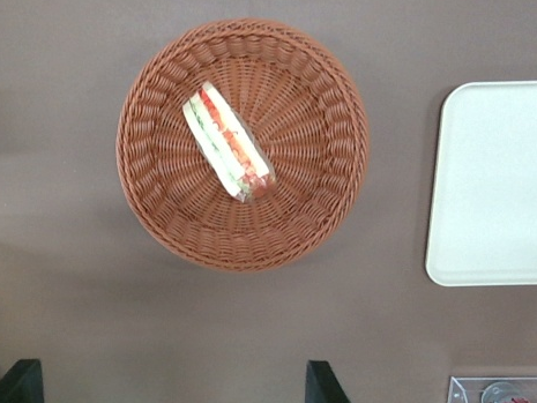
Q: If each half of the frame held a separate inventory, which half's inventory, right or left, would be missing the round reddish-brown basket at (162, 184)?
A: right
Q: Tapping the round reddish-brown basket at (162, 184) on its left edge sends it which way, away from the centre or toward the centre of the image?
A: toward the centre
